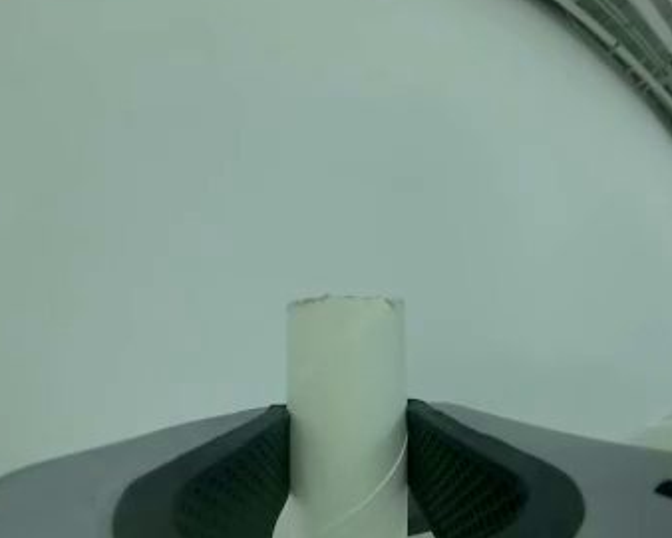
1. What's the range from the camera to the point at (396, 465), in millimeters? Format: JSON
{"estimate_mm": 101}
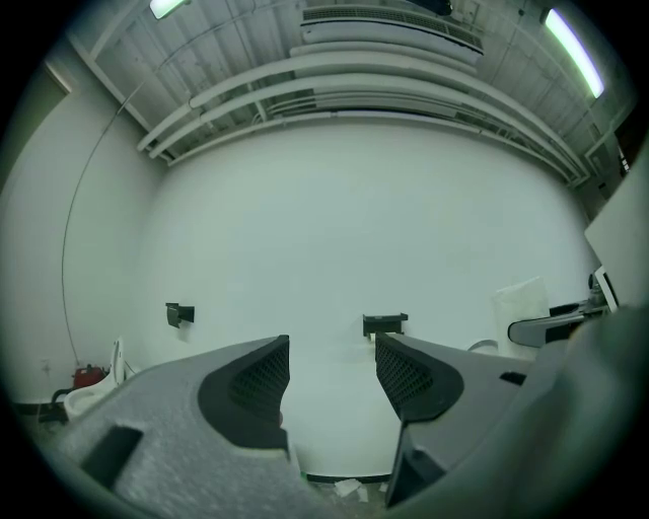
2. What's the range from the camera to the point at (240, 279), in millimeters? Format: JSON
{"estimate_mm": 743}
